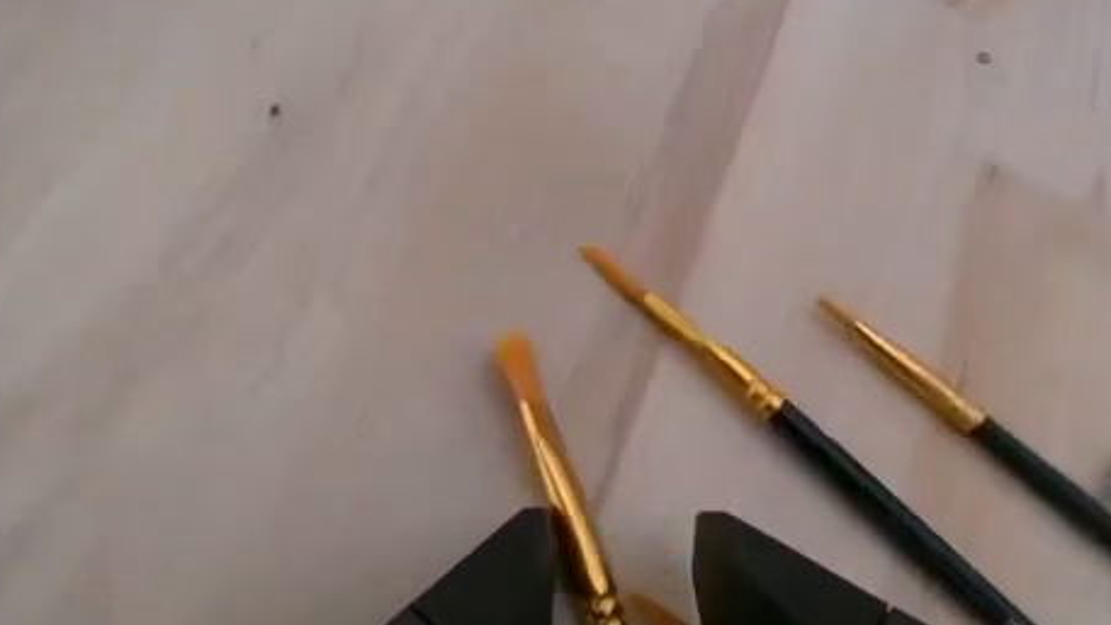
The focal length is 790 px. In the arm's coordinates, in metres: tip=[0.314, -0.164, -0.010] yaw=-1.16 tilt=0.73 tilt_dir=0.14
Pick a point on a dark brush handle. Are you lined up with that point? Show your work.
Dark brush handle: at (1085, 514)
Where the gripper would land if lowered straight down: (626, 553)
Gap right in the picture ≈ 0.070 m
Gap up in the picture ≈ 0.006 m
Picture right, in the arm's axes = (cos(yaw), sin(yaw)) = (cos(-1.16), sin(-1.16)) = (0.399, -0.917)
Picture up, in the arm's axes = (-sin(yaw), cos(yaw)) = (0.917, 0.399)
Move = gap right × picture right + gap up × picture up = 0.070 × (0.399, -0.917) + 0.006 × (0.917, 0.399) = (0.033, -0.062) m
Goal = tip + move = (0.314, -0.164) + (0.033, -0.062) = (0.347, -0.226) m
Length of the move = √(0.033² + (-0.062)²) = 0.070 m
Lined up (within 0.02 m)? 0.070 ≥ 0.02, so no
